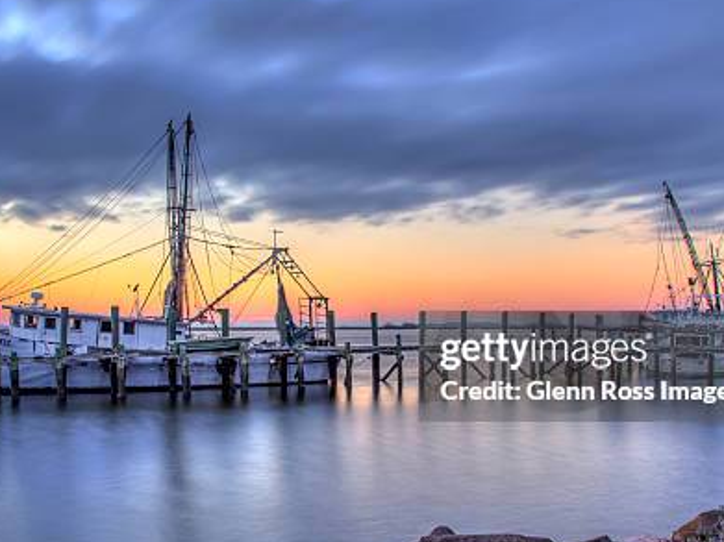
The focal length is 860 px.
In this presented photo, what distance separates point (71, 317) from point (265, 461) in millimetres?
20482

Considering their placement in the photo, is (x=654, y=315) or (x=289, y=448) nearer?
(x=289, y=448)

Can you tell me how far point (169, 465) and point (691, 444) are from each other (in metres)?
16.7

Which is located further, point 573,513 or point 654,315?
point 654,315

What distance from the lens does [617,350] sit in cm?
5775

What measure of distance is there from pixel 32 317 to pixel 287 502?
86.1 ft

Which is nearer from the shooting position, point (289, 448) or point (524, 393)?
point (289, 448)

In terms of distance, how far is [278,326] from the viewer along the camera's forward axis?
4907 cm

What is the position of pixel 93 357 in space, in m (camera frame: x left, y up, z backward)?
(12.91, -4.19, -40.54)

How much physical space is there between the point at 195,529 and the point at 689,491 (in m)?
12.3

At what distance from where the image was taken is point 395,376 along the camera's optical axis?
226 ft

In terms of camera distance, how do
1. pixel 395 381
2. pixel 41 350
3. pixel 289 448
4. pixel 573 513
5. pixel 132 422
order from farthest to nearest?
pixel 395 381, pixel 41 350, pixel 132 422, pixel 289 448, pixel 573 513

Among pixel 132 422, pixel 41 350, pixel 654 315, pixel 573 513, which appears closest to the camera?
pixel 573 513

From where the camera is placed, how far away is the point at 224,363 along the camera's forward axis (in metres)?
45.0

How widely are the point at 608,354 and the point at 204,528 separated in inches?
1812

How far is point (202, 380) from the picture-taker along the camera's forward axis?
148ft

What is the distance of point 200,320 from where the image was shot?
156 ft

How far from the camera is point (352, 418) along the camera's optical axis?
1460 inches

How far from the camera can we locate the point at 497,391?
49.9 meters

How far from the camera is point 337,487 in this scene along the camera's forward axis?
22.1 metres

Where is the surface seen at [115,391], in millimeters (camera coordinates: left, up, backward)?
(12204, -5964, -41834)

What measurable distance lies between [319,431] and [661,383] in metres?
27.0

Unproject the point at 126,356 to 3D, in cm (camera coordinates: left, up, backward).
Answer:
(1156, -419, -4152)
